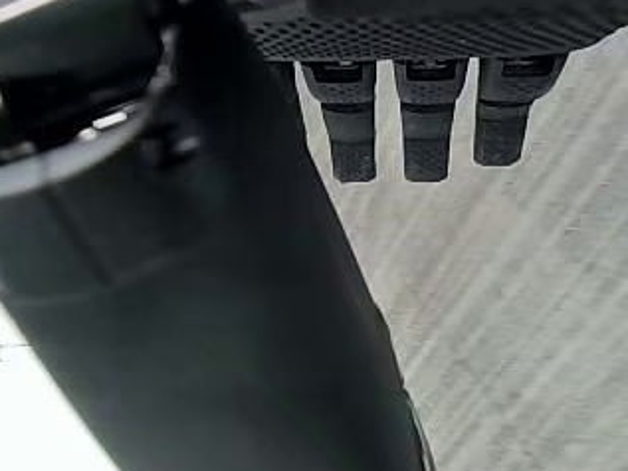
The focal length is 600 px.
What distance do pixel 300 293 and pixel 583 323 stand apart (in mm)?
728

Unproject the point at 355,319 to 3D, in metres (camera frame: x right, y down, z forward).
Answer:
(0.005, 0.010, 0.070)

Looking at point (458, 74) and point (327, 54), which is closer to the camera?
point (327, 54)

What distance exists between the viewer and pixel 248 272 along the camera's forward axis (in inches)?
2.29

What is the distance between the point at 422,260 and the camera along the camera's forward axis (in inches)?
36.89

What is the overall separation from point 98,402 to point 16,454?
0.993 metres

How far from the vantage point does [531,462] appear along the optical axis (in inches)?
29.80

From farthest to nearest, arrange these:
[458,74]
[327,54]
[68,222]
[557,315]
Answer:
1. [557,315]
2. [458,74]
3. [327,54]
4. [68,222]

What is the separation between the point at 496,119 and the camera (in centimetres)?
14.5

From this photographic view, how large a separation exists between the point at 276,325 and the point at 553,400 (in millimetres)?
767

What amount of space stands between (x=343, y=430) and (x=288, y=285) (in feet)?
0.064

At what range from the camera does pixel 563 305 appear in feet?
2.385

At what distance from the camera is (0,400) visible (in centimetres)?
97.5

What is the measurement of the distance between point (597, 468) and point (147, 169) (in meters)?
0.776

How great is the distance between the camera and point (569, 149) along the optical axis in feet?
2.375

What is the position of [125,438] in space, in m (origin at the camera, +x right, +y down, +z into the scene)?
(-0.019, 0.021, 0.064)

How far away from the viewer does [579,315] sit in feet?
2.323

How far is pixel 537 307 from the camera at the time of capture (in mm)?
759

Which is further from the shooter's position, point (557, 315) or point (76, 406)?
point (557, 315)

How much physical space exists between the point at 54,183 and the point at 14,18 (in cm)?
1.4

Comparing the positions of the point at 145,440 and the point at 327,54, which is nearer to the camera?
the point at 145,440

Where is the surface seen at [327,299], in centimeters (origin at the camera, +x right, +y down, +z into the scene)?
(0.2, 0.7, 6.5)

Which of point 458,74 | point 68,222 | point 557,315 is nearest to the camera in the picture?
point 68,222
